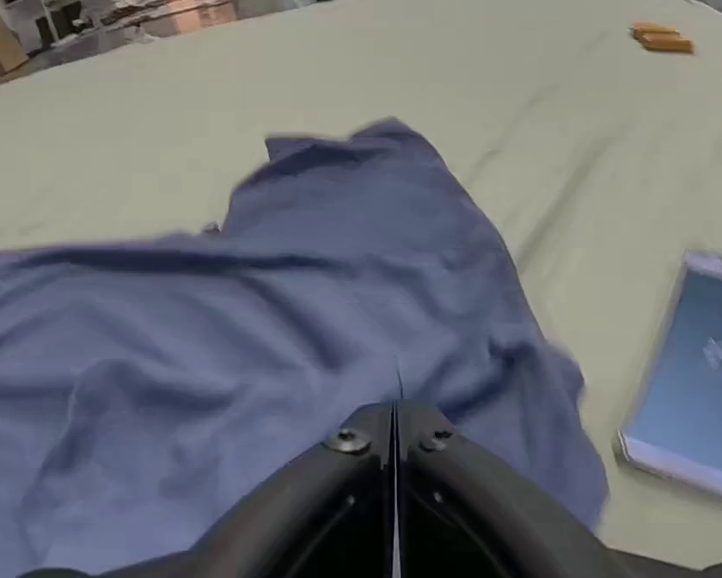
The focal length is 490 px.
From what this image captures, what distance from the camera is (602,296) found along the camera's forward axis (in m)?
0.273

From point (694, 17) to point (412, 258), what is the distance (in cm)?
75.7

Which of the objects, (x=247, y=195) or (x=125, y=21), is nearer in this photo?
(x=247, y=195)

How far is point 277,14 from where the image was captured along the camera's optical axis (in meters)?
0.967

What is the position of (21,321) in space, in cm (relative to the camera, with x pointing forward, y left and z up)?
(35.7, 28.8, -4.0)

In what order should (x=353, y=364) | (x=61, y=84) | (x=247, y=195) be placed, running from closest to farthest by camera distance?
(x=353, y=364) → (x=247, y=195) → (x=61, y=84)

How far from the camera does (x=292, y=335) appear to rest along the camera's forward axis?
0.302m

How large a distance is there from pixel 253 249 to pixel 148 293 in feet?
0.299

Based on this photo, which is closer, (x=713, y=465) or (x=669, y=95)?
(x=713, y=465)

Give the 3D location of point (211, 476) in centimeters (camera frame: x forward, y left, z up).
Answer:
(23.5, 7.6, -9.7)

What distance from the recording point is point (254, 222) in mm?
374

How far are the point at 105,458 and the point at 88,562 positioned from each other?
0.211 ft

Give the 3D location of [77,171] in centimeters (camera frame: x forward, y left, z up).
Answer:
(54.5, 36.2, 13.2)

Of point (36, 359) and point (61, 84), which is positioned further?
point (61, 84)

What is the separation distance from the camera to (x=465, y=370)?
0.239 meters

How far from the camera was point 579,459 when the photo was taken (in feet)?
0.630

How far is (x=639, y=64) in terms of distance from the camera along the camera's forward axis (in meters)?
0.495

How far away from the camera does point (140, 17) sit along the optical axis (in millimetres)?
4932

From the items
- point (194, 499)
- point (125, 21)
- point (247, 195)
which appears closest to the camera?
point (194, 499)

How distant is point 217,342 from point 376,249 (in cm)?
12.0

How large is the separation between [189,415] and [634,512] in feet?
0.762

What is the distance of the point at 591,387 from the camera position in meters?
0.234

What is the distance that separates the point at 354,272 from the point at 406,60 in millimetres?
427
